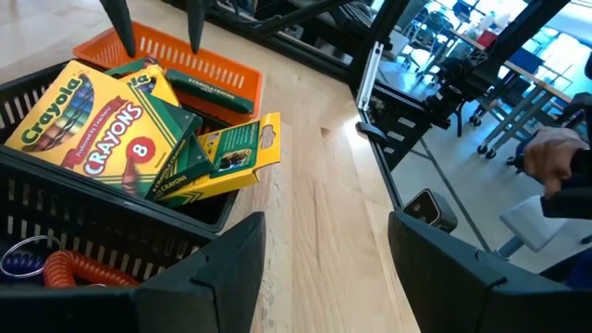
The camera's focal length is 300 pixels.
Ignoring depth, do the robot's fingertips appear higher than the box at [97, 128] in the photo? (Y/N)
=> N
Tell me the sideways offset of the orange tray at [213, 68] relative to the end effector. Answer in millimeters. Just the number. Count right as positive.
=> -110
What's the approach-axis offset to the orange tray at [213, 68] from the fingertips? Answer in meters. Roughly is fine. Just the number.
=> 0.27
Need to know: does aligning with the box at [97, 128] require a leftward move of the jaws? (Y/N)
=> Y
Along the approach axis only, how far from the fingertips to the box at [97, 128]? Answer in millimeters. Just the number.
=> 89
